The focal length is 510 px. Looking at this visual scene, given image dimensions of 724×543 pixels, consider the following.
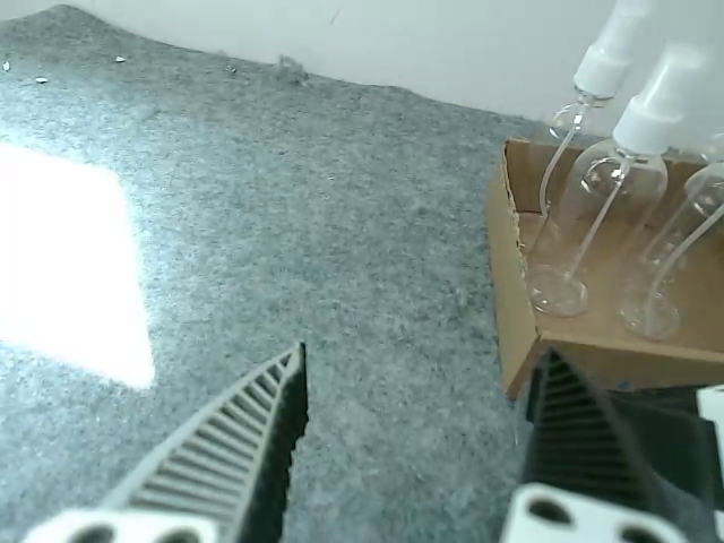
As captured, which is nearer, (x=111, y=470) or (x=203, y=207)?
(x=111, y=470)

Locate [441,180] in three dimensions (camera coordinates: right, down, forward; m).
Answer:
(0.060, -0.069, 0.377)

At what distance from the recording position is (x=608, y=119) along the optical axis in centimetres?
26.2

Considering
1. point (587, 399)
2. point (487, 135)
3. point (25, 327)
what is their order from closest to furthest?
point (587, 399)
point (25, 327)
point (487, 135)

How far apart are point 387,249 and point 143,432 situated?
0.557 ft

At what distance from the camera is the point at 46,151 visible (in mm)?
363

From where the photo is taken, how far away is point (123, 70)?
0.45 meters

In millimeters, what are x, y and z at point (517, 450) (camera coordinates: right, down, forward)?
(72, 81, 234)

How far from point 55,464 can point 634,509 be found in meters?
0.22

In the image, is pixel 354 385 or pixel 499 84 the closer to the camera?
pixel 354 385

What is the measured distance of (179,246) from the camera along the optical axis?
0.31 m

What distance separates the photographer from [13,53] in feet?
1.50

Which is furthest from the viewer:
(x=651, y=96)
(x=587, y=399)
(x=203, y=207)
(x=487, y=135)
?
(x=487, y=135)

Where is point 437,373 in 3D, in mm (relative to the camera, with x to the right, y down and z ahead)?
(39, 51, 260)

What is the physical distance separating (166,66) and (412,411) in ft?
1.28

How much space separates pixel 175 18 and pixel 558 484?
525 mm

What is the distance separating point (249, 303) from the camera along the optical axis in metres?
0.28

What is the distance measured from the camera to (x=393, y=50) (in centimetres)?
44.7

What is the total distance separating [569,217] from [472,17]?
0.773 feet

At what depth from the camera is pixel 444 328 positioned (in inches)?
11.05

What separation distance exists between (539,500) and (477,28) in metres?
0.42

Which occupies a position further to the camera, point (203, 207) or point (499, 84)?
point (499, 84)

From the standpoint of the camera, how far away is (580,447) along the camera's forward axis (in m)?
0.09
